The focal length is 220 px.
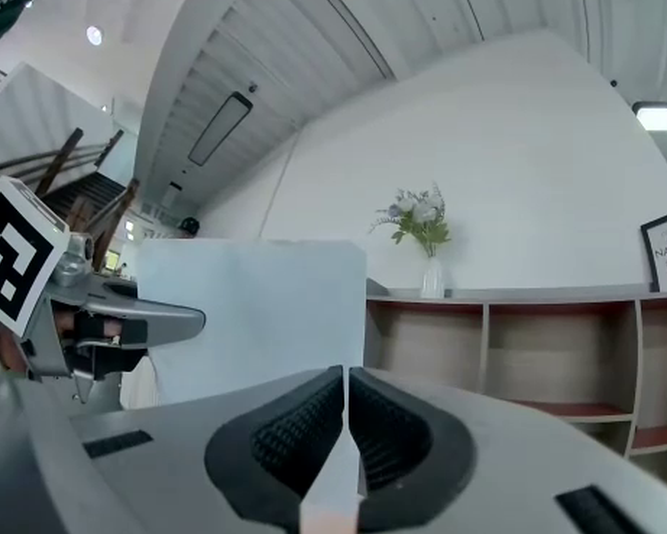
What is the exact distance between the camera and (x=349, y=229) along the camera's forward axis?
96.9 centimetres

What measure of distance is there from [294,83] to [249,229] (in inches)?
52.39

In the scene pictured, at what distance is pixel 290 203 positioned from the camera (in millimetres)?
1412

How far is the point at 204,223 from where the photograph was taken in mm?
2978

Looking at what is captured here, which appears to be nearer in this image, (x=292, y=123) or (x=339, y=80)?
(x=339, y=80)

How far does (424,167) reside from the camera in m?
0.814

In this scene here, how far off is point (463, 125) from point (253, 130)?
2.153m

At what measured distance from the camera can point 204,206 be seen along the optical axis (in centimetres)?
352.9

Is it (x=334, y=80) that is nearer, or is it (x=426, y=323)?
(x=426, y=323)

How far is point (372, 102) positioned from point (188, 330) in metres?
1.693

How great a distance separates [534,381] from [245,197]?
7.984 feet

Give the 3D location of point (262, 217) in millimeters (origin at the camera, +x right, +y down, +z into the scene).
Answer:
(-545, -375, 1614)

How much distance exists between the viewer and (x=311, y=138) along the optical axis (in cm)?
163.9

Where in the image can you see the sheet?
[246,319]

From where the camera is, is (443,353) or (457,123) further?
(457,123)

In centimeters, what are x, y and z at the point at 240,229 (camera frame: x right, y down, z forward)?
(-81.7, -32.8, 183.3)

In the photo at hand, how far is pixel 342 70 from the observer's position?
137.5 cm

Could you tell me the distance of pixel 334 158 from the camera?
1277 mm
